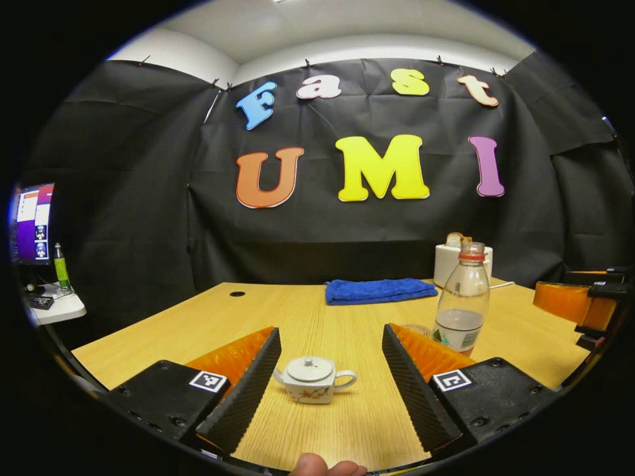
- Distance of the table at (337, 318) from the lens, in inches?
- 17.8 in
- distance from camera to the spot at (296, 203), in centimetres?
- 79.3 cm
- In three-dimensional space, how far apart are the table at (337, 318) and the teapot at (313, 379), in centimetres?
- 29.9 cm
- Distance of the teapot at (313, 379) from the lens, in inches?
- 6.4 in
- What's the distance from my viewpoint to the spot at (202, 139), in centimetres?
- 87.8 cm
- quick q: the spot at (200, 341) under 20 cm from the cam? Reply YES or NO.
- NO
